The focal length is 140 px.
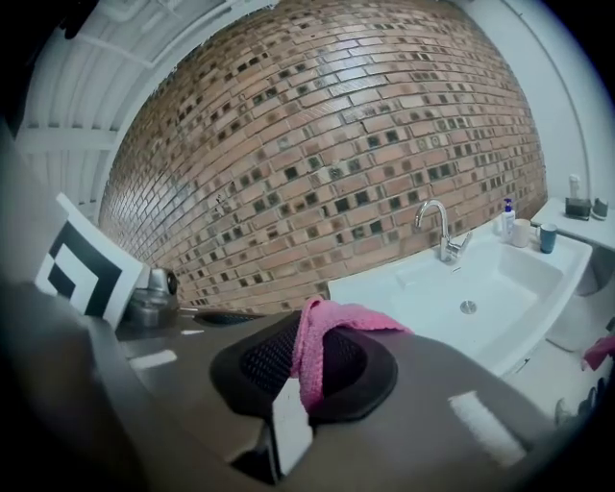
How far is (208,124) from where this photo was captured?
0.458 m

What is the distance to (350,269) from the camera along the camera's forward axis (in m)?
0.575

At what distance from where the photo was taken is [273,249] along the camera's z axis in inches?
23.36

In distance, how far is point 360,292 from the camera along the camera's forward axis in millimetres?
505

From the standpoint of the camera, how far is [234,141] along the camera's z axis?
47.5cm

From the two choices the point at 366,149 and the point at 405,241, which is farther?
the point at 405,241

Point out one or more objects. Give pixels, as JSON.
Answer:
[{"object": "cloth", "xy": [322, 331]}, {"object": "faucet", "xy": [447, 250]}]

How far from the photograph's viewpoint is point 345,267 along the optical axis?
57.6cm

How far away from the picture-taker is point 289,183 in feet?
1.655

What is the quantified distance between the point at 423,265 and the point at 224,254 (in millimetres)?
856

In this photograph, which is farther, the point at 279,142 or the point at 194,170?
the point at 194,170

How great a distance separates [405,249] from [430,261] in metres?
0.110

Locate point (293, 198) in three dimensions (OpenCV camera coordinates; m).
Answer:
(-0.054, -0.164, 0.520)

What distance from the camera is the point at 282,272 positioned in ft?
2.036

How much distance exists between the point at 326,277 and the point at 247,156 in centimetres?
58.2

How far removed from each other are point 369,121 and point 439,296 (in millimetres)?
628

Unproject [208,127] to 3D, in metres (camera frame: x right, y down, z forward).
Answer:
(-0.441, -0.510, 0.462)
